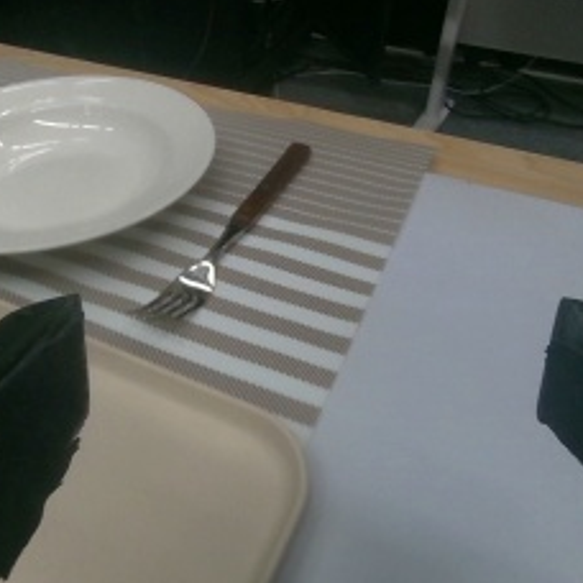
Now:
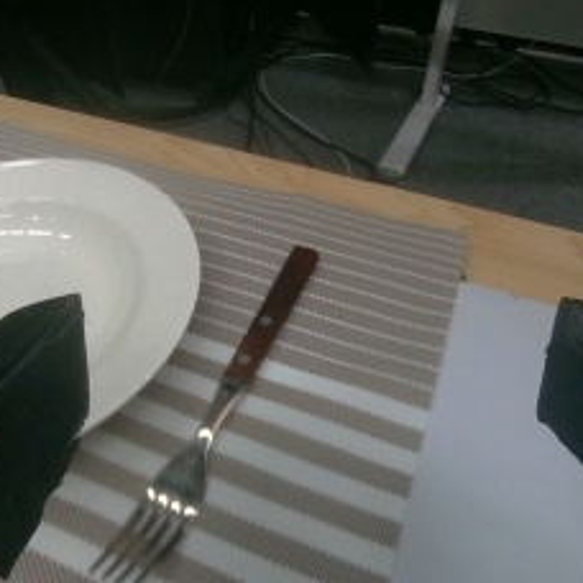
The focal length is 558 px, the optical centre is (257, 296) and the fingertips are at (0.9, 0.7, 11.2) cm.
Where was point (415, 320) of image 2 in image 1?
[386, 194]
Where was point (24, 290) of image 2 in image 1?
[77, 167]
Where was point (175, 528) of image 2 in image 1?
[190, 305]
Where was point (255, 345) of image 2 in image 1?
[256, 201]
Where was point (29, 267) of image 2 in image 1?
[83, 150]
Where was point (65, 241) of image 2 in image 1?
[110, 133]
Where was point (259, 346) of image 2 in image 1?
[260, 203]
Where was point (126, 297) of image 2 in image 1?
[155, 166]
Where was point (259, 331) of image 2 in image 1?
[260, 193]
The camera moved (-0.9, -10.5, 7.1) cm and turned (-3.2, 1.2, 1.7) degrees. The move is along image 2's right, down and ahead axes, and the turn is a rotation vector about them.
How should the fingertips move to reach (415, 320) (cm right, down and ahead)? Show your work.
In image 1: (386, 194)
Lens distortion: small
Without the rotation = (386, 194) rotated by (3.2, -1.2, -1.7) degrees = (372, 158)
Shift in y = 158 − 320 = -162 px
Pixels from centre = 158 − 296 = -138 px
Depth = (focal length × move down − pixels from centre × move ahead) / shift = (558 × (-10.5) − (-138) × 7.1) / (-162) = (-5859 − (-979.8)) / (-162) = -4879.2 / (-162) = 30.1 cm
Right of the camera = (x − centre x) × depth / focal length = (415 − 257) × 30.1 / 558 = 8.5 cm
Down from the camera = (y − centre y) × depth / focal length = (320 − 296) × 30.1 / 558 = 1.3 cm
Offset = (right, down, depth) − fingertips = (8.5, 1.3, 30.1) − (0.9, 0.7, 11.2) = (7.6, 0.6, 18.9) cm
Would closing now pinch that exact spot? no
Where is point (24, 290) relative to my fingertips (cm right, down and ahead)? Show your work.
In image 1: (77, 167)
Lens distortion: small
Without the rotation = (77, 167) rotated by (3.2, -1.2, -1.7) degrees = (57, 138)
Shift in y = 138 − 290 = -152 px
Pixels from centre = 138 − 296 = -158 px
Depth = (focal length × move down − pixels from centre × move ahead) / shift = (558 × (-10.5) − (-158) × 7.1) / (-152) = (-5859 − (-1121.8)) / (-152) = -4737.2 / (-152) = 31.2 cm
Right of the camera = (x − centre x) × depth / focal length = (24 − 257) × 31.2 / 558 = -13.0 cm
Down from the camera = (y − centre y) × depth / focal length = (290 − 296) × 31.2 / 558 = -0.3 cm
Offset = (right, down, depth) − fingertips = (-13.0, -0.3, 31.2) − (0.9, 0.7, 11.2) = (-13.9, -1.0, 20.0) cm
Would closing now pinch that exact spot? no
